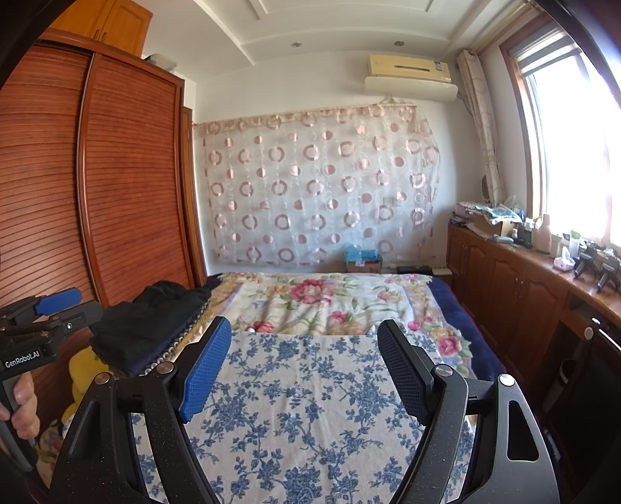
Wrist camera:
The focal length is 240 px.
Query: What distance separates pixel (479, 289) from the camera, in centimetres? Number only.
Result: 143
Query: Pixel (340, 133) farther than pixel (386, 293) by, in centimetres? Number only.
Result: 64
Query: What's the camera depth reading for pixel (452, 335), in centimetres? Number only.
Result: 82
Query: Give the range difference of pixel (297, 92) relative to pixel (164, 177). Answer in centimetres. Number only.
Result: 74
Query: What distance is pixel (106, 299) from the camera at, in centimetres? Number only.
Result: 74
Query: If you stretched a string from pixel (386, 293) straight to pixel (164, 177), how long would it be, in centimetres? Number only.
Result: 140
